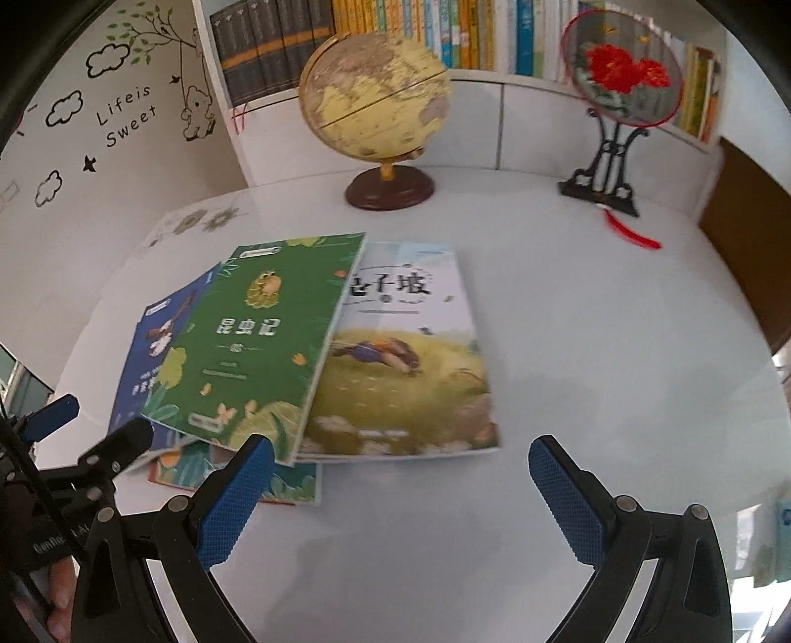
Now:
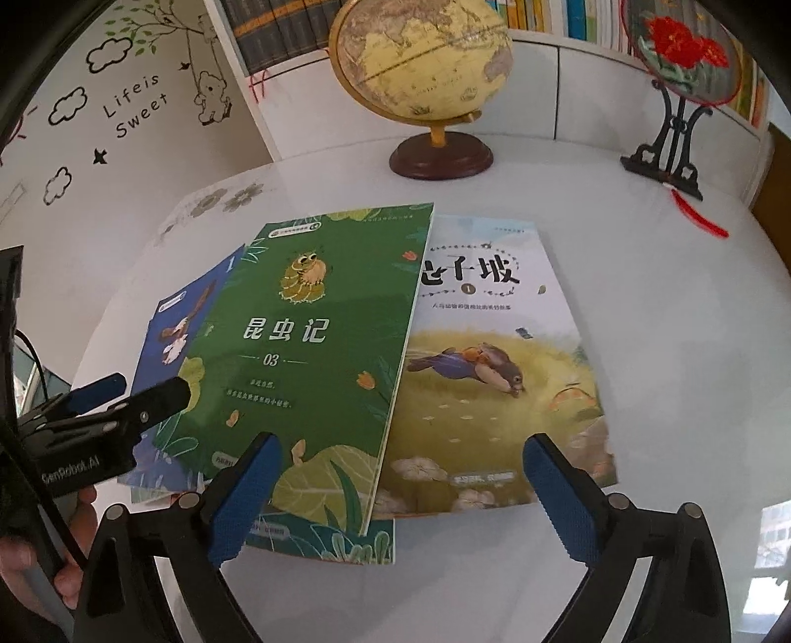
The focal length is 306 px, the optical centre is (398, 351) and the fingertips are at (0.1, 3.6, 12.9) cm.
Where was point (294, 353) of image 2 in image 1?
[253, 343]
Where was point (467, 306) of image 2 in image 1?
[383, 311]
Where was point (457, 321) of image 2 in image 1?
[374, 322]
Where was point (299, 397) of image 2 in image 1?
[254, 372]
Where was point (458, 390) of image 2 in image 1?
[367, 370]
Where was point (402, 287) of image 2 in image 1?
[331, 296]
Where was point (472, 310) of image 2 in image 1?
[387, 314]
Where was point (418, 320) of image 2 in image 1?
[343, 321]
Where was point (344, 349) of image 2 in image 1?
[287, 339]
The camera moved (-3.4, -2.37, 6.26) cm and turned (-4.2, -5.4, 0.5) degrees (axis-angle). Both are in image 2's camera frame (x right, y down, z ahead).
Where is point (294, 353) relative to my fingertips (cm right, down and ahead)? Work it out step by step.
In image 1: (253, 343)
Lens distortion: small
Corrected for the turn = (253, 343) rotated by (4.2, 5.4, -0.5) degrees = (286, 322)
Disparity in y = 322 − 353 = -31 px
Pixels from centre = 322 − 351 = -29 px
Depth = (focal length × move down − pixels from centre × move ahead) / disparity = (306 × (-2.37) − (-29) × 6.26) / (-31) = (-725.22 − (-181.54)) / (-31) = -543.68 / (-31) = 17.5 cm
Right of the camera ≈ -6.2 cm
Down from the camera ≈ 0.2 cm
From the fingertips = (right, down, depth) − fingertips = (-6.2, 0.2, 17.5) − (0.1, 3.6, 12.9) = (-6.3, -3.4, 4.6) cm
Between the fingers? no
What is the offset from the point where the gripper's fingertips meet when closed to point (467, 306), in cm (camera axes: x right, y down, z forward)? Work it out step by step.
In image 1: (383, 311)
Lens distortion: small
Corrected for the turn = (383, 311) rotated by (4.2, 5.4, -0.5) degrees = (411, 288)
Disparity in x = 411 − 467 = -56 px
Pixels from centre = 411 − 398 = 13 px
Depth = (focal length × move right − pixels from centre × move ahead) / disparity = (306 × (-3.4) − 13 × 6.26) / (-56) = (-1040.4 − 81.38) / (-56) = -1121.78 / (-56) = 20.0 cm
Right of the camera = (x − centre x) × depth / focal length = (467 − 398) × 20.0 / 306 = 4.5 cm
Down from the camera = (y − centre y) × depth / focal length = (306 − 351) × 20.0 / 306 = -2.9 cm
From the fingertips = (right, down, depth) − fingertips = (4.5, -2.9, 20.0) − (0.1, 3.6, 12.9) = (4.4, -6.5, 7.1) cm
Between the fingers? no
